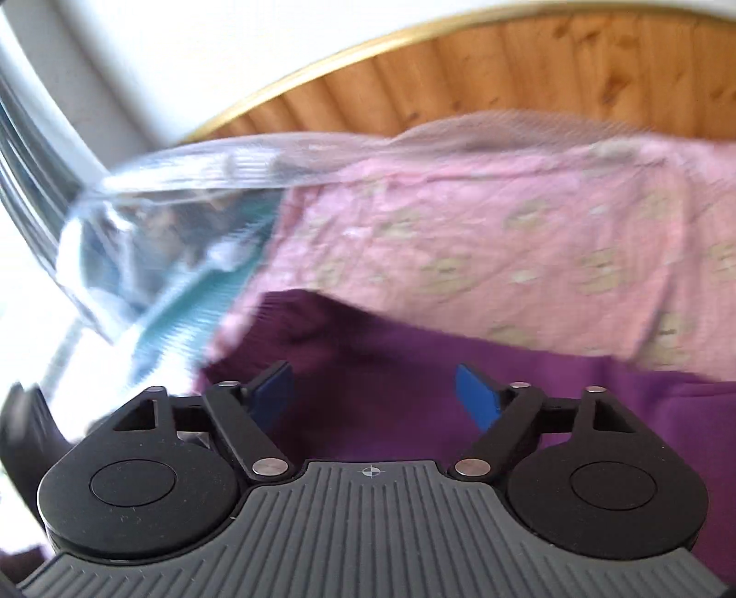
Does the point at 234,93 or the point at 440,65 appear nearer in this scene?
the point at 440,65

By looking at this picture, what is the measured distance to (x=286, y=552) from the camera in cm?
4.0

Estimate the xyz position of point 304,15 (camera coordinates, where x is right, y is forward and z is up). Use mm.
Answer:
(-89, 311, 350)

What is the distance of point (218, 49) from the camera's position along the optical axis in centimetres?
41.5

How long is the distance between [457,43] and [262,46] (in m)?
0.28

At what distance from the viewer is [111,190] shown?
608mm

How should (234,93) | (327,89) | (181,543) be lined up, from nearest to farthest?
(181,543), (327,89), (234,93)

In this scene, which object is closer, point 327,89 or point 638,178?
point 638,178

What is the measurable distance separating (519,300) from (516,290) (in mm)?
12

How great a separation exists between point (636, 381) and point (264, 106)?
0.56 meters

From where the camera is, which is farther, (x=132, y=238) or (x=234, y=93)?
(x=132, y=238)

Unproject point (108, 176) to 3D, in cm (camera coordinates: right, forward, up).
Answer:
(-63.6, 59.4, 28.8)

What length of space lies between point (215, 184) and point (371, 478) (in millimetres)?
602

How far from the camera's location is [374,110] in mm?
399

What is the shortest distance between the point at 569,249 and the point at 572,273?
0.03m

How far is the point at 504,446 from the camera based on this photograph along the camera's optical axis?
6.4 centimetres

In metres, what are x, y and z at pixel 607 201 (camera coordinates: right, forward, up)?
(0.265, 0.317, 0.110)

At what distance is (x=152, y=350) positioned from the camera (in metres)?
0.57

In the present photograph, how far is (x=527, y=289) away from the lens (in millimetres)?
306

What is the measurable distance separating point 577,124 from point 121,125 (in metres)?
0.95

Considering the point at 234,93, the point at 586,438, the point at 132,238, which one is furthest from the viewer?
the point at 132,238

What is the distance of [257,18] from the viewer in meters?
0.35

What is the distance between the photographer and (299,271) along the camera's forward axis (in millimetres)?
474
